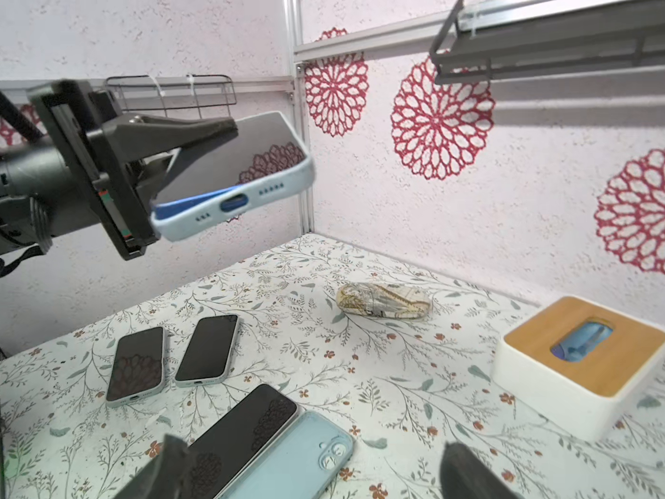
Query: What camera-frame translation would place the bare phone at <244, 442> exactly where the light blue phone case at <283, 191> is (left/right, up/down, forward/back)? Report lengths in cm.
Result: 6.8 to the right, 20.6 up and 22.7 back
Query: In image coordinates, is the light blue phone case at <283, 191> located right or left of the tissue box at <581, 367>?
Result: left
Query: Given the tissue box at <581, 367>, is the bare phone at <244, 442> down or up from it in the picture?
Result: down
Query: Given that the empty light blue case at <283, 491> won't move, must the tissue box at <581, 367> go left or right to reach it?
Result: left
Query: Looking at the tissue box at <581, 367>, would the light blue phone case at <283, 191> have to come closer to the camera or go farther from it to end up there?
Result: farther
